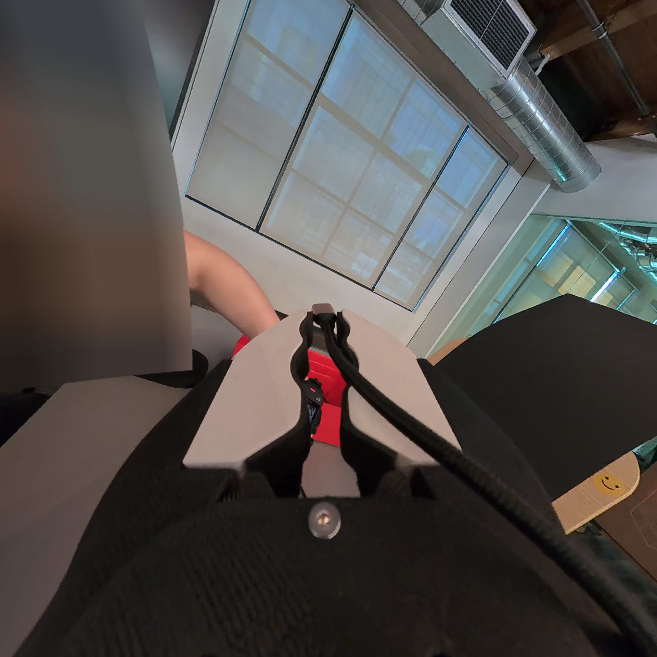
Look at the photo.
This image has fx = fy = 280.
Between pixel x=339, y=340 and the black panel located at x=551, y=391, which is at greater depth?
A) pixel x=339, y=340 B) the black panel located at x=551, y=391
B
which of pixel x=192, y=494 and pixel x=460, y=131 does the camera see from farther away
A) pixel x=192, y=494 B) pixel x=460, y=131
B
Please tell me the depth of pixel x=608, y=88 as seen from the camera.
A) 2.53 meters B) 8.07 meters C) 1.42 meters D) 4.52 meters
A
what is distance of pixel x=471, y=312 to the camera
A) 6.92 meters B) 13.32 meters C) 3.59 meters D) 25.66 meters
C
